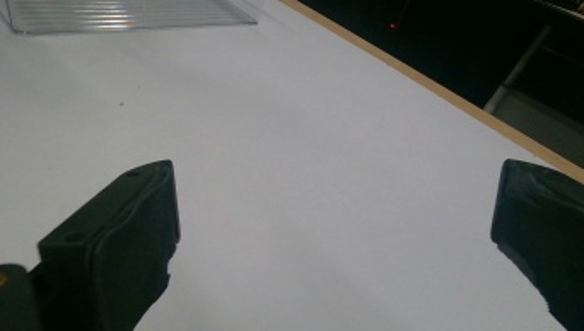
The point at <487, 287> — depth?
1. 0.228 m
2. 0.105 m
-> 1.
What depth does the camera see the point at <398, 278> at?
1. 0.214 m
2. 2.086 m
3. 0.977 m
4. 0.457 m
-> 1.
Report the depth value at the point at <168, 104>.
1. 0.275 m
2. 0.181 m
-> 1.
Tell me the distance from the viewpoint to the point at <521, 174>.
1. 0.153 m
2. 0.039 m
3. 0.077 m
-> 3.
